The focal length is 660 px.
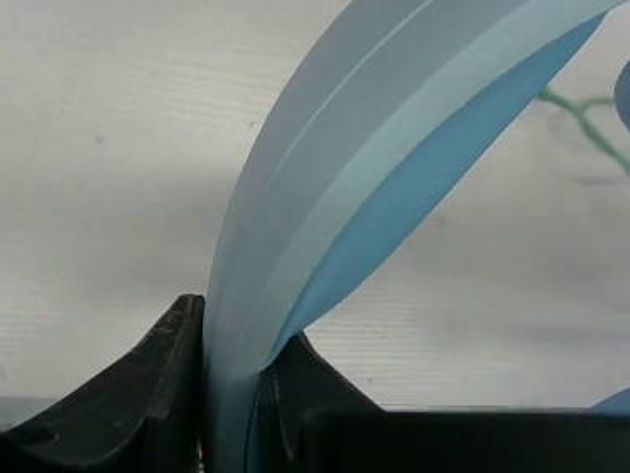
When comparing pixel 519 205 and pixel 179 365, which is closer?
pixel 179 365

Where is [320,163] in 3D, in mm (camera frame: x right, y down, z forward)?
(1, -11, 95)

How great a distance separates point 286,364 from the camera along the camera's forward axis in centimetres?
10.1

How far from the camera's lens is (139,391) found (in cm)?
8.9

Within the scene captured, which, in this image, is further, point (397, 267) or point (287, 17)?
point (397, 267)

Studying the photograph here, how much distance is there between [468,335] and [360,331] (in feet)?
0.23

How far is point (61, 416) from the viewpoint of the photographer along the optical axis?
0.08 m

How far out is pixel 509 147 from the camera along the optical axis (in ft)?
1.39

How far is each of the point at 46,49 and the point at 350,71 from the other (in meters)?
0.30

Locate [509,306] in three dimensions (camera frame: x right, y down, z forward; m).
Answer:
(0.122, 0.044, 0.429)

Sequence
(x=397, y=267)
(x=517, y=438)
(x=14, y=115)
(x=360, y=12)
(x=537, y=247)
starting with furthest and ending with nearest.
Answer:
(x=537, y=247) → (x=397, y=267) → (x=14, y=115) → (x=360, y=12) → (x=517, y=438)

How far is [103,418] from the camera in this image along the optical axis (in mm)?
79

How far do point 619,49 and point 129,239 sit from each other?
0.33 metres

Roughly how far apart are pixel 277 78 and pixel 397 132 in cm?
30.4

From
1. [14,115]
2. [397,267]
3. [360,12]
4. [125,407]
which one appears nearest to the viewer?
[125,407]

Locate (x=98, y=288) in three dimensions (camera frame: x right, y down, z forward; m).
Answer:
(-0.121, 0.029, 0.360)

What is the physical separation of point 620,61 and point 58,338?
388mm

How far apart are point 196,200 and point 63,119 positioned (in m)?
0.09

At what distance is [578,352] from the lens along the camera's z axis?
0.44 m

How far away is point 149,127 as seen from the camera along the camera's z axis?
0.36 meters

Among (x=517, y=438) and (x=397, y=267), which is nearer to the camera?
(x=517, y=438)

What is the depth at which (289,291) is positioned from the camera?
3.85 inches

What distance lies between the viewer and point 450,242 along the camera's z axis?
1.363ft
